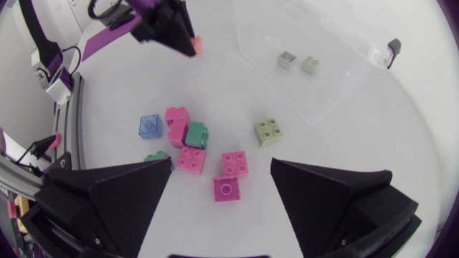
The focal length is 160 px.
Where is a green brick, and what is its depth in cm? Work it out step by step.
Position in the image: (268, 132)
Edges: (264, 120), (272, 143)
Size in pixels = sqrt((272 - 264)^2 + (143 - 120)^2) = 24 px
Actual size ≈ 3.3 cm
Depth = focal length * actual size / size in pixels = 160 * 3.3 / 24 = 22.0 cm
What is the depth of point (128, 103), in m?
0.28
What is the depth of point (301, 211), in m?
0.06
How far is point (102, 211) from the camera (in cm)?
3.8
